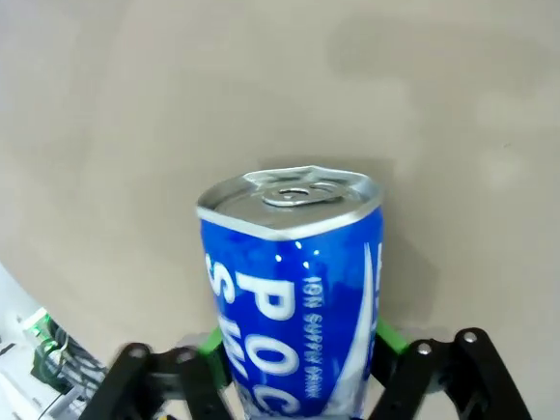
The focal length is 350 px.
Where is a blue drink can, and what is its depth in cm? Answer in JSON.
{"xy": [293, 236], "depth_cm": 7.3}
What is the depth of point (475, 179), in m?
0.108
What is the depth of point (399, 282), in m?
0.134
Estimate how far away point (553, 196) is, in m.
0.096
